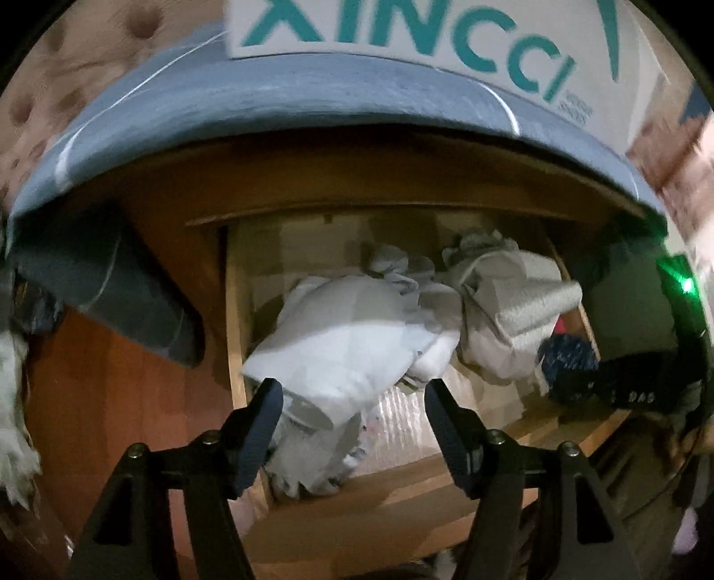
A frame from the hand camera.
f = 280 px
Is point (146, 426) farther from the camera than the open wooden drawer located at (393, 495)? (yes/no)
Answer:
yes
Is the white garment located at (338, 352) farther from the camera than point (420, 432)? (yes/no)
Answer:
no
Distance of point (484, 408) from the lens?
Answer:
around 0.251m
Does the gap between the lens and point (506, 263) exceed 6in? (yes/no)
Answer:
yes
